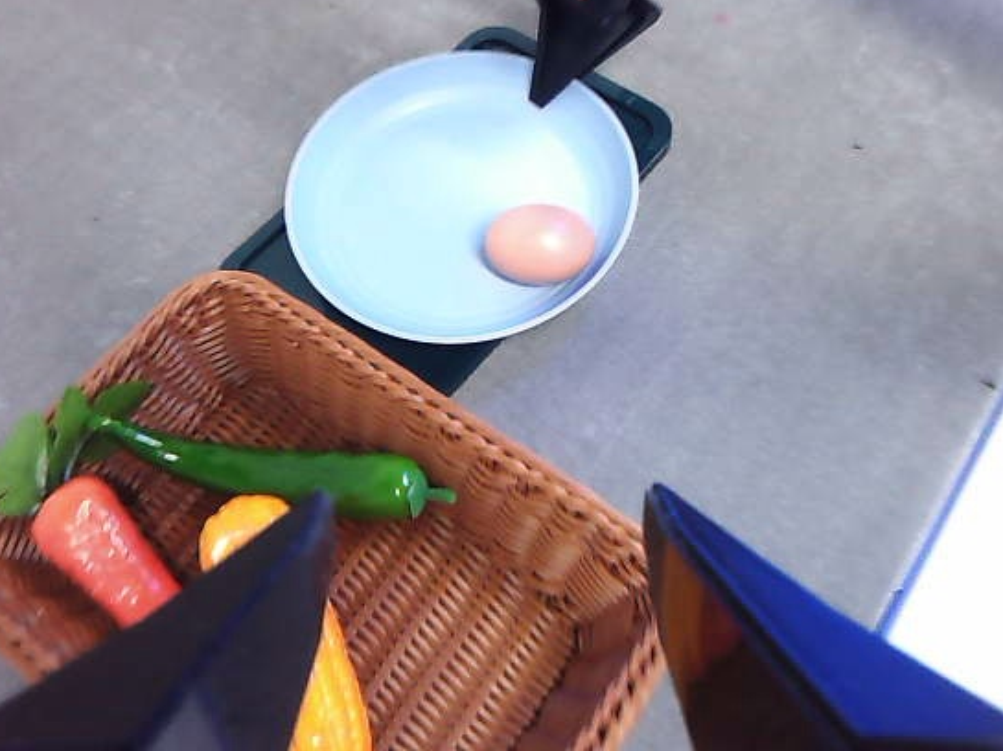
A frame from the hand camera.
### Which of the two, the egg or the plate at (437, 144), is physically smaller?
egg

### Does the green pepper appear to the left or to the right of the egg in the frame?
left

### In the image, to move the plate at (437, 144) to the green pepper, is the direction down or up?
down

